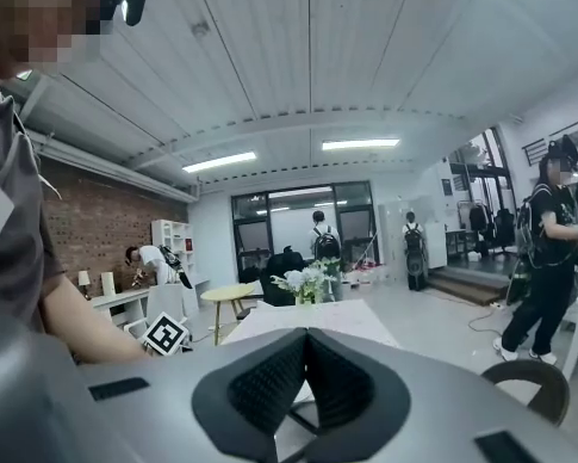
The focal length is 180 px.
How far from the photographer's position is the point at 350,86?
5.738ft

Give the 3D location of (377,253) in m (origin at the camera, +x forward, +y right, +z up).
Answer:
(4.049, 2.147, -0.529)

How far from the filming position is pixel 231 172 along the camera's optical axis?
3.960m

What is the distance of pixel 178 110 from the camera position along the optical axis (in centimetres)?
184.7

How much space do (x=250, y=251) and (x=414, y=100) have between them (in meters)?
4.451

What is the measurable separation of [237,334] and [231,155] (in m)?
2.481

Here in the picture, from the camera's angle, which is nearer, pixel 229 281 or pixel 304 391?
pixel 304 391

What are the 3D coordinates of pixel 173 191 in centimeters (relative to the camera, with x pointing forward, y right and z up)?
(343.1, -240.9, 84.2)

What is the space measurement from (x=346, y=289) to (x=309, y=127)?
324.2 centimetres

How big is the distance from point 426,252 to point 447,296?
1.141 metres

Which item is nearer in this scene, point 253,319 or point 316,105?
point 253,319

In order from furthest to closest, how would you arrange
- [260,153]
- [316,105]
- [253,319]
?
1. [260,153]
2. [316,105]
3. [253,319]

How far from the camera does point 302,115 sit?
2.248 m

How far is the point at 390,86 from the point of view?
1.671 m

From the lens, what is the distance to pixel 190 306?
3.251 m

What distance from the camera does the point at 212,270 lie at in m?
4.290

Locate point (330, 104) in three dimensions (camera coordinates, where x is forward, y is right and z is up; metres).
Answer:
(2.084, 0.519, 1.694)

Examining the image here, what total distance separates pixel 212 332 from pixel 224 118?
302.6 cm

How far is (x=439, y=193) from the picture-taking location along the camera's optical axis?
12.166 feet

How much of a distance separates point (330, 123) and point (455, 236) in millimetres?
4089

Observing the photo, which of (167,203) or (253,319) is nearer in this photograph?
(253,319)

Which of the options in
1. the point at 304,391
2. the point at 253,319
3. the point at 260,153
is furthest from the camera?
the point at 260,153

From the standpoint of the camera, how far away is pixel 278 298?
1510mm
